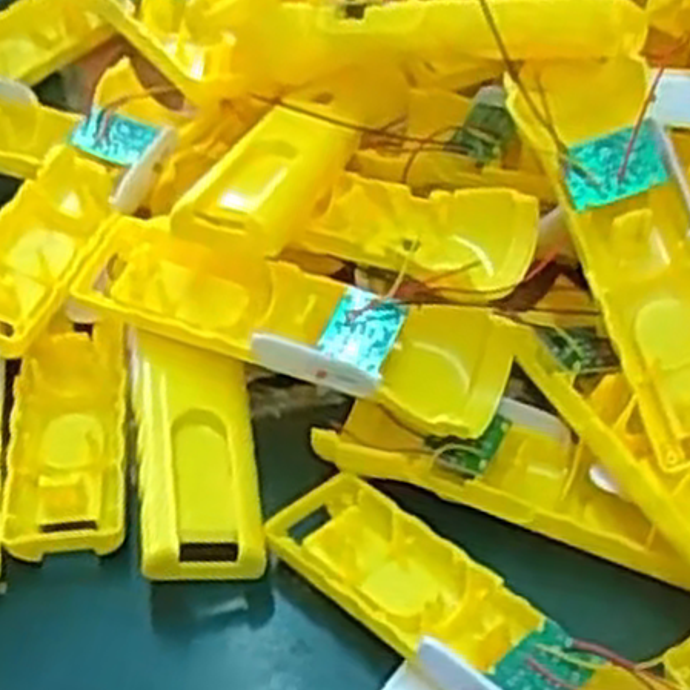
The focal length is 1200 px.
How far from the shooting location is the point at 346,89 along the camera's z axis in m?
0.547

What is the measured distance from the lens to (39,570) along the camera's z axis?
43.2 centimetres

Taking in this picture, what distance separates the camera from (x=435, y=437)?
429mm

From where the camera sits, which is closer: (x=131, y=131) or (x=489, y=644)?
(x=489, y=644)

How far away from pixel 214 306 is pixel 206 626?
0.119 m

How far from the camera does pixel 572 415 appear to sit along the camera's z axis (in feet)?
1.388

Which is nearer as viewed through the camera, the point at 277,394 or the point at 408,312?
the point at 408,312

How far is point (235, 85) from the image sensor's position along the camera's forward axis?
0.542 m

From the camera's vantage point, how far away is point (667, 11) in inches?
18.40

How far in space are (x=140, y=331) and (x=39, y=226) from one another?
2.86 inches

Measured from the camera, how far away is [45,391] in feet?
1.557

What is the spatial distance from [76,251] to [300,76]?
12.1 cm

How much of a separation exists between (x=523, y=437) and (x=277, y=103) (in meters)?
0.188

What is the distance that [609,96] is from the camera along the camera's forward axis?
0.484 m

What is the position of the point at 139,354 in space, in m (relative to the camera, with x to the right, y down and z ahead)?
(-0.079, 0.004, 0.471)

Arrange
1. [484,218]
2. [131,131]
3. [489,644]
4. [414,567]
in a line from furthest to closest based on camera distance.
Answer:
[131,131]
[484,218]
[414,567]
[489,644]

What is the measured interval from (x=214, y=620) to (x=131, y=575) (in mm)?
35

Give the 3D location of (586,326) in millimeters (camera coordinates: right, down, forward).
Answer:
(91, -7, 447)

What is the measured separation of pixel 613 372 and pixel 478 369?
5.0 centimetres

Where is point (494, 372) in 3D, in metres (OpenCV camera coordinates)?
(0.055, 0.010, 0.439)

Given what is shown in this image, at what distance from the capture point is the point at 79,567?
43.3 centimetres

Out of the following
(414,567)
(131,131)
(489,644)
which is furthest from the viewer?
(131,131)

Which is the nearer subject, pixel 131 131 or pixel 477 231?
pixel 477 231
